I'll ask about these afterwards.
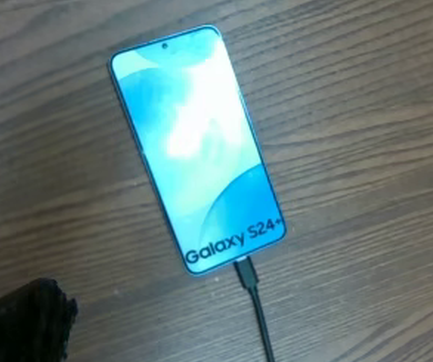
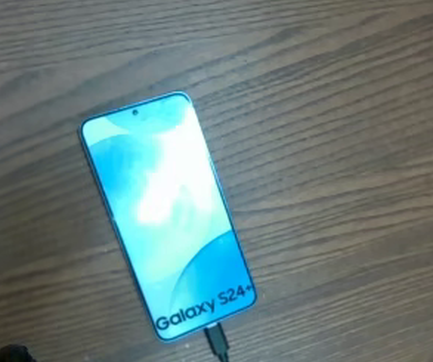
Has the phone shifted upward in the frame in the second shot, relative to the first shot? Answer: No.
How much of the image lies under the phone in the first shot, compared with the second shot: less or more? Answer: More.
